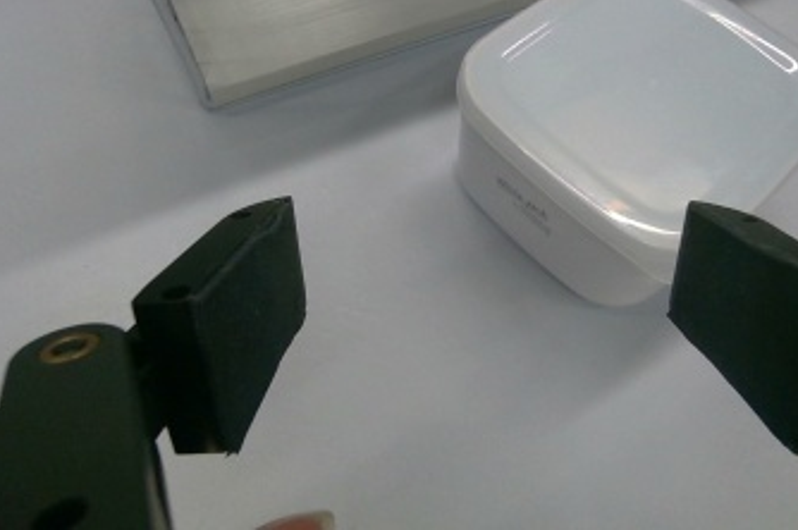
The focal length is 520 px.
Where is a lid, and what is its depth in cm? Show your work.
Position in the image: (653, 106)
Opposite edges: (537, 3), (760, 198)
Span in the image = sqrt((760 - 537)^2 + (198 - 3)^2) = 296 px
True span: about 11.0 cm
Distance from the camera = focal length * true span / span in the image = 520 * 11.0 / 296 = 19.3 cm
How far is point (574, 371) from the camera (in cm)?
20.2
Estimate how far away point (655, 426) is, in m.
0.19
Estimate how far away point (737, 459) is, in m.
0.19
